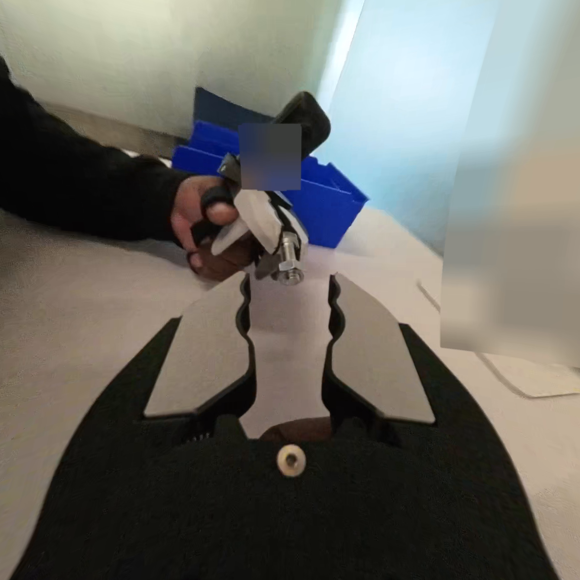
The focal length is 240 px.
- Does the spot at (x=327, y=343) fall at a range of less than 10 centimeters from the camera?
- no
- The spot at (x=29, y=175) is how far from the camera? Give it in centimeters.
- 24.1 centimeters, roughly.
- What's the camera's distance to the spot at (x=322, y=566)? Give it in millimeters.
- It's roughly 37 millimeters from the lens.
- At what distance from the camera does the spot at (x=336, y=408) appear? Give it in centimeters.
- The camera is 7.5 centimeters from the spot at (x=336, y=408).
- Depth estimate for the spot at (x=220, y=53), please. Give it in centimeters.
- About 99.2 centimeters from the camera.
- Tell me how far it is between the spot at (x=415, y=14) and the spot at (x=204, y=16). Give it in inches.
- Straight line: 29.5 inches.
